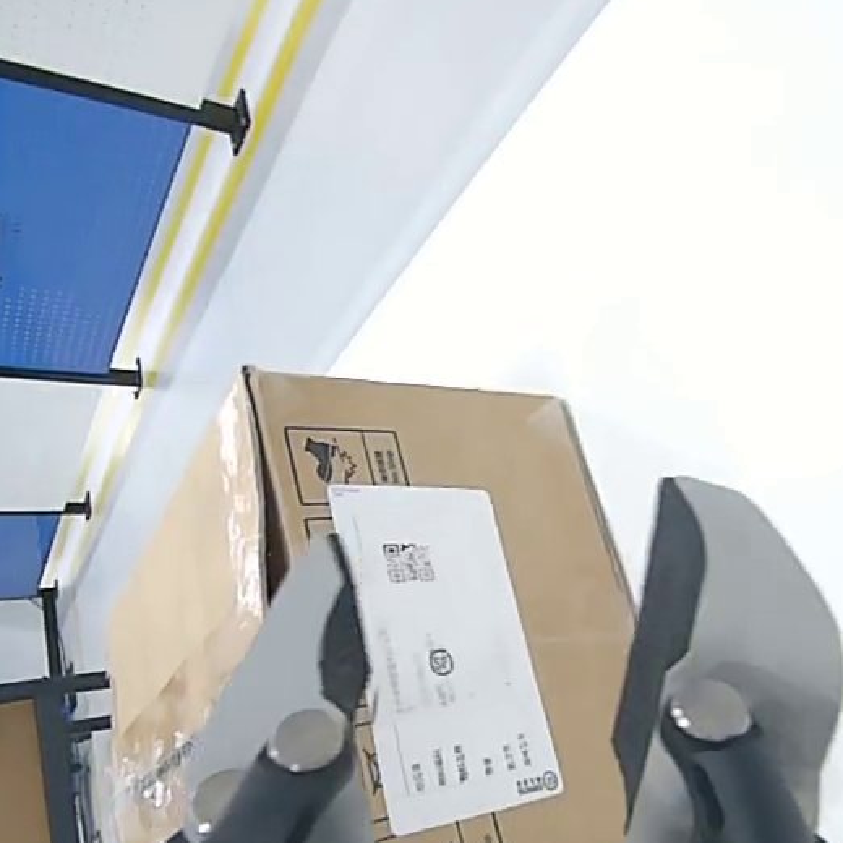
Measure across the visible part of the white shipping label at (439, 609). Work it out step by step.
True size ≈ 13.0 cm
Endpoints: (417, 488), (478, 816)
Size in pixels = √((478 − 417)² + (816 − 488)²) = 334 px
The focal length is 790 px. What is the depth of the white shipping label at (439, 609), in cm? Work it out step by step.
Distance = focal length × true size / size in pixels = 790 × 13.0 / 334 = 30.7 cm
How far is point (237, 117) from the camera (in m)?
2.034
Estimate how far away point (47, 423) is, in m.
2.673
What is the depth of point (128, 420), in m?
2.740
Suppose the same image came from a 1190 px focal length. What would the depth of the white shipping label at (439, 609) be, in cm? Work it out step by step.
Distance = focal length × true size / size in pixels = 1190 × 13.0 / 334 = 46.3 cm
